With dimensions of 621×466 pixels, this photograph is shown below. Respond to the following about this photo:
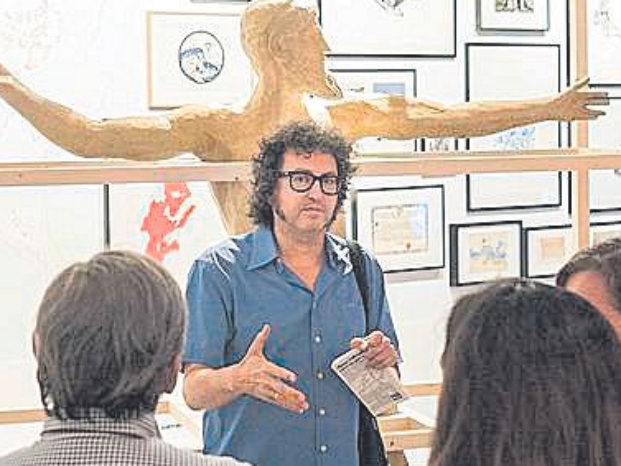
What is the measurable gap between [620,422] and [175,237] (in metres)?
4.25

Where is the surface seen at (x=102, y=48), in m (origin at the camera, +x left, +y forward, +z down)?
(0.78, 5.57, -0.70)

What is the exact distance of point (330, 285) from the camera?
10.5 feet

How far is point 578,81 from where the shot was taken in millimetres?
4234

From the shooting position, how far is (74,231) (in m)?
5.54

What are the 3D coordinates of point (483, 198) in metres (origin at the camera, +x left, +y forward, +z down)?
(-0.76, 6.65, -0.15)

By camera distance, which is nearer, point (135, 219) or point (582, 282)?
point (582, 282)

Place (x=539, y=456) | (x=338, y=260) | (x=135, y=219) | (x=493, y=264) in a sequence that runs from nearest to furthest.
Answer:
(x=539, y=456), (x=338, y=260), (x=135, y=219), (x=493, y=264)

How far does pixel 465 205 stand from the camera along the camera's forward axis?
660 centimetres

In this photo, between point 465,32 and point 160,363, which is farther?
point 465,32

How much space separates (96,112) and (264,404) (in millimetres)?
2674

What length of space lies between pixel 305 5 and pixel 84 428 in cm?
224

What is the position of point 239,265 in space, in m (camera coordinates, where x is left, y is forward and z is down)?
(0.15, 3.16, 0.07)

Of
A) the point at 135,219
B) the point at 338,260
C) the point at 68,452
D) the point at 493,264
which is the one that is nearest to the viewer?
the point at 68,452

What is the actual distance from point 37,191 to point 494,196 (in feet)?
7.25

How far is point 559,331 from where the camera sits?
1550mm

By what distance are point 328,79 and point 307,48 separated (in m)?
0.12

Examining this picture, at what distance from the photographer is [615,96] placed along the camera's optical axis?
7.09 m

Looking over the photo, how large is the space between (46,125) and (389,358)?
43.6 inches

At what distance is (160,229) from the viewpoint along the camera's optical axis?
5.69 m

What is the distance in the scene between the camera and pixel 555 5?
22.3 feet

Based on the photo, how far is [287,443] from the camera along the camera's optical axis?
3135mm

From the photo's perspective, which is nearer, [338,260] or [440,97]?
[338,260]
